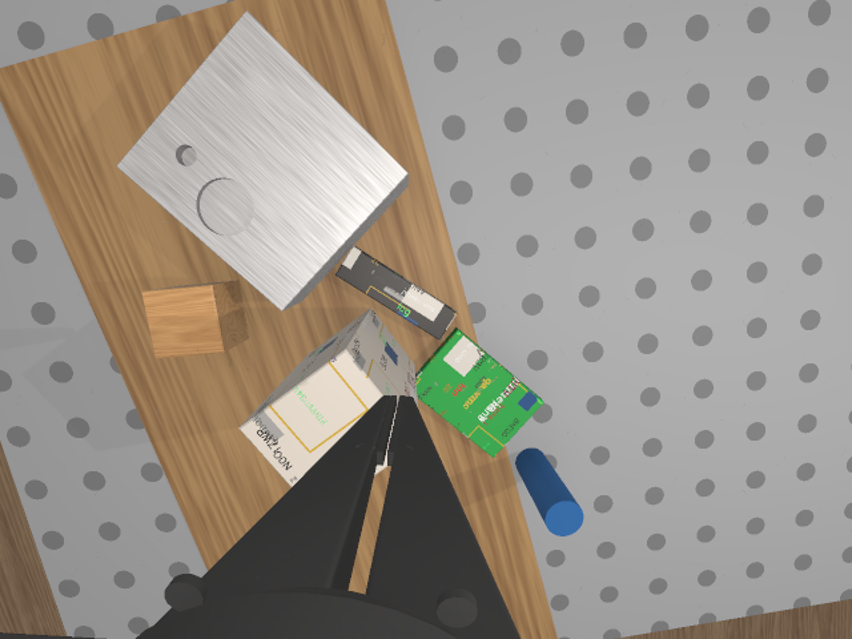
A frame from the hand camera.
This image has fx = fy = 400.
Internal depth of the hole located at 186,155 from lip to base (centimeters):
0.7
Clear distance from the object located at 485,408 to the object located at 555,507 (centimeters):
2.1
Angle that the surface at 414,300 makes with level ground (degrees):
0
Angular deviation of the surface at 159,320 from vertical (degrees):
90
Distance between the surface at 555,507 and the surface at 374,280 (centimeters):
19.4
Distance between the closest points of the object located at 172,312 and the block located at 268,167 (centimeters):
1.9
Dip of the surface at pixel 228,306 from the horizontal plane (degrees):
90
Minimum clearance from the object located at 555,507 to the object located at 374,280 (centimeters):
12.1
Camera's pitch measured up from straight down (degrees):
10
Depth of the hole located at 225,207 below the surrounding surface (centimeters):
0.4
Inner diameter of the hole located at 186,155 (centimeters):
1.2
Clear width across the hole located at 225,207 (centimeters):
3.4
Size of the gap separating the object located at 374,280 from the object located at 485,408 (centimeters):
0.6
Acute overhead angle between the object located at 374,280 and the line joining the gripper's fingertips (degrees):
31
